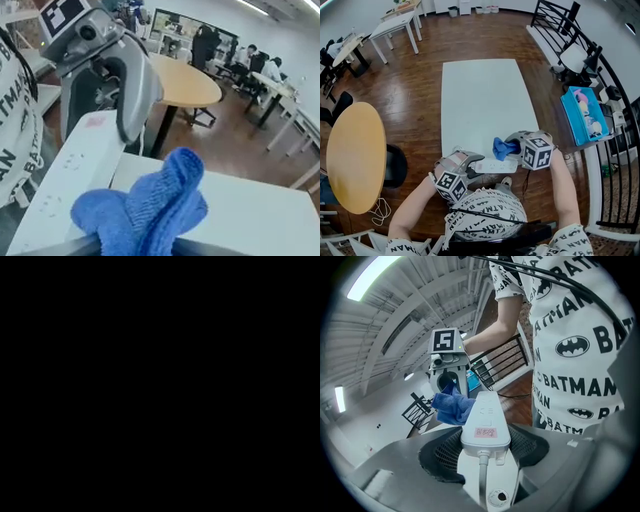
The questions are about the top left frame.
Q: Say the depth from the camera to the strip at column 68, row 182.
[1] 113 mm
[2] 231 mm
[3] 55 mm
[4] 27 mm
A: 1
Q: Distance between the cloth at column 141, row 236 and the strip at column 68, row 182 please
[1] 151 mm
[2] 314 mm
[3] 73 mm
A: 3
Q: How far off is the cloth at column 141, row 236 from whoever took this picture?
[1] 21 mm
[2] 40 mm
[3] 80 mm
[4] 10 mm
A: 3
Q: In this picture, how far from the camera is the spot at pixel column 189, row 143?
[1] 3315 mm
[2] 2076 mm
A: 2
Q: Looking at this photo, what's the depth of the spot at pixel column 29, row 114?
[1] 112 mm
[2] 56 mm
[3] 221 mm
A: 3
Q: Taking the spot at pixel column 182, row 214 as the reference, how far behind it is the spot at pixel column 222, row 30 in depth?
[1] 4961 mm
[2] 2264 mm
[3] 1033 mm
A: 1
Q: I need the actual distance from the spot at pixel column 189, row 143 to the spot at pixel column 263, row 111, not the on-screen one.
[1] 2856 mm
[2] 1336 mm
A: 1
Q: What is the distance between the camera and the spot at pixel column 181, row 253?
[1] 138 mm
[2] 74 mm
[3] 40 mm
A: 2
